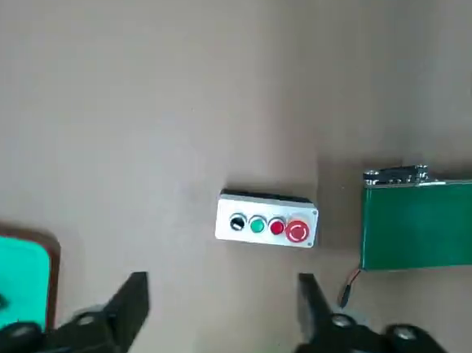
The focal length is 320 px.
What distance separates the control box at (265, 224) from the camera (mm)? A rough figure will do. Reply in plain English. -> The estimated depth of the control box at (265, 224) from the camera is 525 mm.
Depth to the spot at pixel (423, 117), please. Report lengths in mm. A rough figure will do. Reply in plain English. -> From the viewpoint of this photo, the spot at pixel (423, 117) is 560 mm away.
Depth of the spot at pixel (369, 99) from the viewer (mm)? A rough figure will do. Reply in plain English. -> The range from the camera to the spot at pixel (369, 99) is 555 mm.
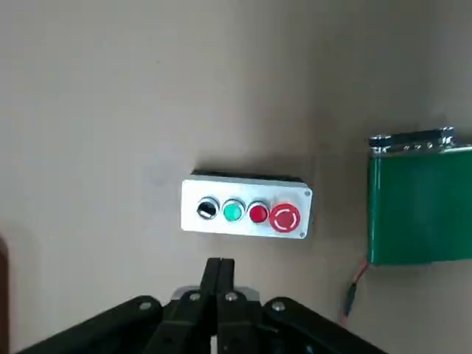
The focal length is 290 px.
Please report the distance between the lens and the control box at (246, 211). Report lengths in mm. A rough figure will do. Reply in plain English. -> Along the camera's viewing axis, the control box at (246, 211) is 372 mm out.
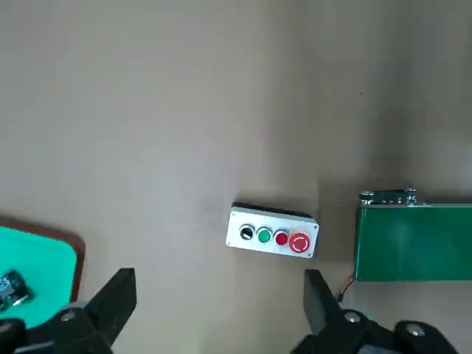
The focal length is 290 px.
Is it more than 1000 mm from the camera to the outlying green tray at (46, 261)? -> No.
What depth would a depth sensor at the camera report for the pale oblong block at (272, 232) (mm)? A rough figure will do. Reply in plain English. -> The pale oblong block at (272, 232) appears at a camera distance of 541 mm.
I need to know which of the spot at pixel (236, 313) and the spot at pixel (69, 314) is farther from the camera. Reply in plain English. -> Of the two, the spot at pixel (236, 313) and the spot at pixel (69, 314), the farther is the spot at pixel (236, 313).
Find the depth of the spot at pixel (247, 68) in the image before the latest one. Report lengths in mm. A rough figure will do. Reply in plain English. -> Looking through the camera, the spot at pixel (247, 68) in the image before the latest one is about 401 mm away.
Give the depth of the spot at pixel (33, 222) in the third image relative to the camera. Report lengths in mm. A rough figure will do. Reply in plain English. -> Along the camera's viewing axis, the spot at pixel (33, 222) in the third image is 613 mm out.
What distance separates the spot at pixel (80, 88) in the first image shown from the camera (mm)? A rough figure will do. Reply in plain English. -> From where the picture was taken, the spot at pixel (80, 88) in the first image shown is about 556 mm away.
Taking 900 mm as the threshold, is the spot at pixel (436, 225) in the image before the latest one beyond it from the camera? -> No.
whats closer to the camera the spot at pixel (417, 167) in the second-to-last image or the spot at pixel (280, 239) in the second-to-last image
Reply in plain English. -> Between the spot at pixel (417, 167) in the second-to-last image and the spot at pixel (280, 239) in the second-to-last image, the one that comes first in depth is the spot at pixel (417, 167) in the second-to-last image.
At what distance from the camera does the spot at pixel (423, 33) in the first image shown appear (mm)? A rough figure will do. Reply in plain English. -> In camera coordinates, the spot at pixel (423, 33) in the first image shown has a depth of 530 mm.
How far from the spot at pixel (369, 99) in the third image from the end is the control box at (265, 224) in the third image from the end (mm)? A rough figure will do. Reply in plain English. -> The 3D distance between the control box at (265, 224) in the third image from the end and the spot at pixel (369, 99) in the third image from the end comes to 287 mm.
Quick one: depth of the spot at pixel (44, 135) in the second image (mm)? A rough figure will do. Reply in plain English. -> Measured from the camera, the spot at pixel (44, 135) in the second image is 427 mm away.
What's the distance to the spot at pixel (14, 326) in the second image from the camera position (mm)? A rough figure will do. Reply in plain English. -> Seen from the camera, the spot at pixel (14, 326) in the second image lies at a depth of 505 mm.
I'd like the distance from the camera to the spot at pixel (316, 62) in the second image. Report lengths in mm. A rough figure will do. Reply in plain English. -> The depth at the spot at pixel (316, 62) in the second image is 397 mm.
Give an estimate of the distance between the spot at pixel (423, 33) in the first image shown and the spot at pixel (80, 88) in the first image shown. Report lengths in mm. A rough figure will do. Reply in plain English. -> As the crow flies, the spot at pixel (423, 33) in the first image shown to the spot at pixel (80, 88) in the first image shown is 599 mm.
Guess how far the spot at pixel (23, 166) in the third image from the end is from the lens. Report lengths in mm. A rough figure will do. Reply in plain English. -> Measured from the camera, the spot at pixel (23, 166) in the third image from the end is 586 mm away.
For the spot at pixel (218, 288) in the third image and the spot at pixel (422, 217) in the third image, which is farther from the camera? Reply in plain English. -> Comparing how far the spot at pixel (218, 288) in the third image and the spot at pixel (422, 217) in the third image are from the camera, the farther is the spot at pixel (218, 288) in the third image.
